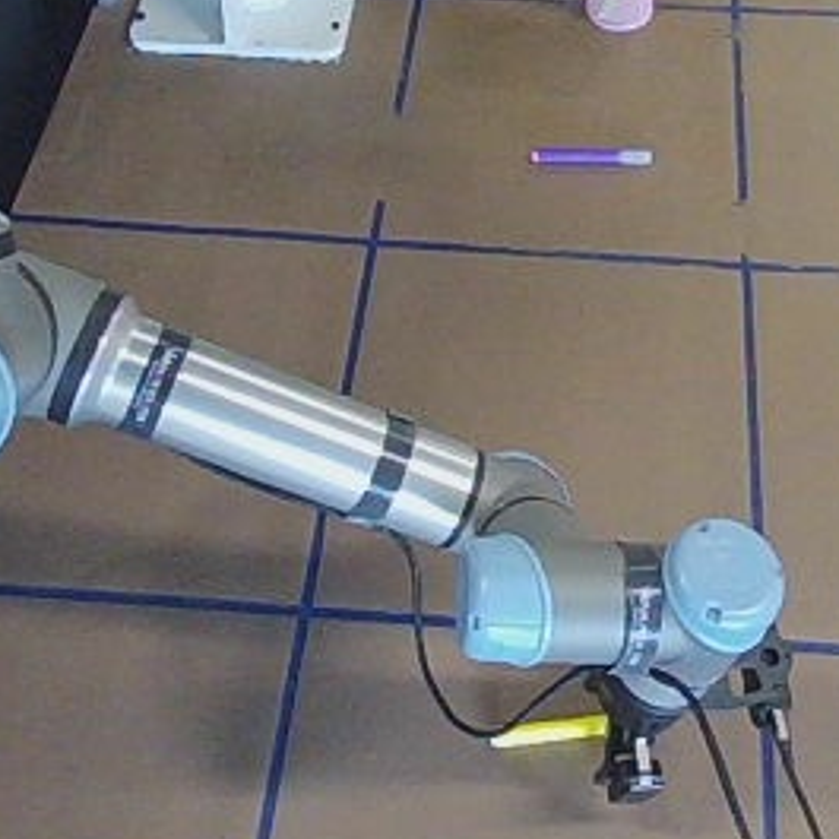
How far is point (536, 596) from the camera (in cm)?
69.1
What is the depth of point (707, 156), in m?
1.324
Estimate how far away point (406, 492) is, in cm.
79.8
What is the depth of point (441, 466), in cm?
80.5
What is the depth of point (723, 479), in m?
1.093
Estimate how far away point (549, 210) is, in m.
1.277
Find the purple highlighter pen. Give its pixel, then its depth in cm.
(539, 156), 131.8 cm
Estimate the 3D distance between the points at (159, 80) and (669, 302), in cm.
66.6
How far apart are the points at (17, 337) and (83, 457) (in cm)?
51.9
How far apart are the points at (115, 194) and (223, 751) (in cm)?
62.4
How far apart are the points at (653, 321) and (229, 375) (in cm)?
53.5
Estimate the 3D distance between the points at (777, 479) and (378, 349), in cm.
41.1
